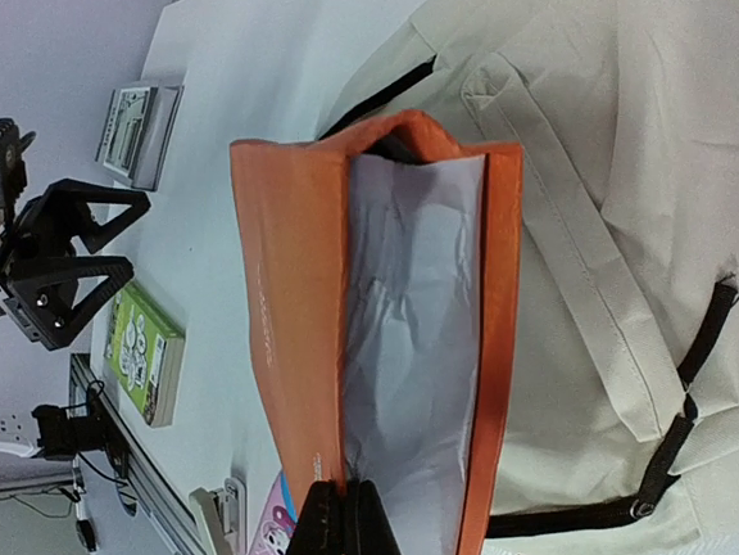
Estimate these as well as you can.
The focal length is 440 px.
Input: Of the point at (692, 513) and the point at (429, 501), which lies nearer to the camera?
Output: The point at (429, 501)
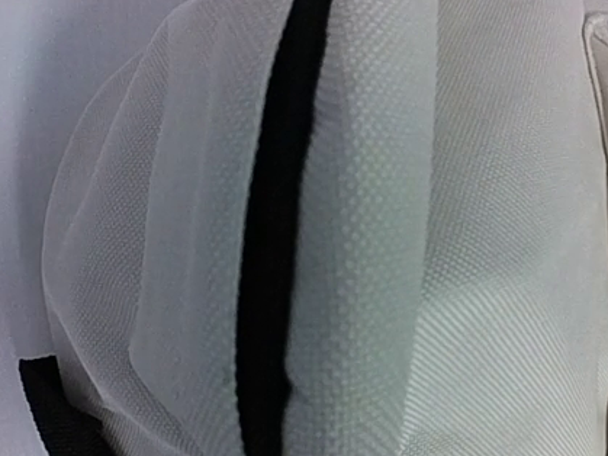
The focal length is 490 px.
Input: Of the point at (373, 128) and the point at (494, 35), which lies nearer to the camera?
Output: The point at (373, 128)
